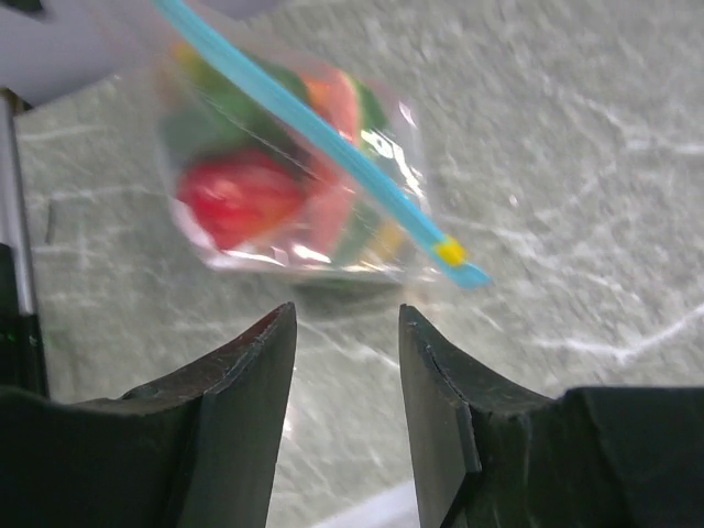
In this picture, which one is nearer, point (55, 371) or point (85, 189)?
point (55, 371)

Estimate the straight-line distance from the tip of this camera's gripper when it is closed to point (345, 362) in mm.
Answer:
203

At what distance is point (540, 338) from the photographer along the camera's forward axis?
1.082ft

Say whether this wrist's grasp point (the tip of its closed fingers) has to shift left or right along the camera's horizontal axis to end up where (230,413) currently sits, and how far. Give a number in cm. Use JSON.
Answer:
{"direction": "left", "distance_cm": 1.9}

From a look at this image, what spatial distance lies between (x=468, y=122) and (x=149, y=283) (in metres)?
0.33

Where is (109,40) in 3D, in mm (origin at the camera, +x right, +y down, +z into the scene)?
(-279, -246, 475)

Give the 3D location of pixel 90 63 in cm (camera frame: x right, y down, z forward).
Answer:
(-30.8, -22.7, 48.9)

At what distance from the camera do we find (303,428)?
13.01 inches

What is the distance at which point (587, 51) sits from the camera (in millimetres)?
409

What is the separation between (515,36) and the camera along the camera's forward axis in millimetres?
425

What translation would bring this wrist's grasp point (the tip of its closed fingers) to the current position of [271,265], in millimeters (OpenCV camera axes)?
(-47, -16, 106)

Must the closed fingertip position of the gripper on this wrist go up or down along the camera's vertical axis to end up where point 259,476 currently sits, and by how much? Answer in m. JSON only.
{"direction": "down", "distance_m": 0.032}

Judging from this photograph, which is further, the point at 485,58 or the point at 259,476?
the point at 485,58

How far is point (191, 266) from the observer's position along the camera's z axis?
0.39m

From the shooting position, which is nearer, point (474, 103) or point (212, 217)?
point (212, 217)

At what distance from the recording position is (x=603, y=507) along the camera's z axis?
30mm

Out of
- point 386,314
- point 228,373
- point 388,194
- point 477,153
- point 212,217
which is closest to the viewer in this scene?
point 228,373

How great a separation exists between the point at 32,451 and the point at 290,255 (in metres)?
0.22

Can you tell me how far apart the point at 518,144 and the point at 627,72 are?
0.13 m

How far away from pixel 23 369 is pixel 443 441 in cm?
43.3

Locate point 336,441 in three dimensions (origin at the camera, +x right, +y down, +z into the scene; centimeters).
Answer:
(-1.8, 13.5, 32.4)

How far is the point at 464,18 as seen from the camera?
17.34 inches

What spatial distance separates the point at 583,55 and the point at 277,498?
47.0 centimetres

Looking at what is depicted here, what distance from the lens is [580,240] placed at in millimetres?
350

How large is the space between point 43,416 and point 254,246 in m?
0.21

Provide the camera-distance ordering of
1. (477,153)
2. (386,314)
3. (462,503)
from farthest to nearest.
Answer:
(477,153) > (386,314) > (462,503)

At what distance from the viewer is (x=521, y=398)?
0.233ft
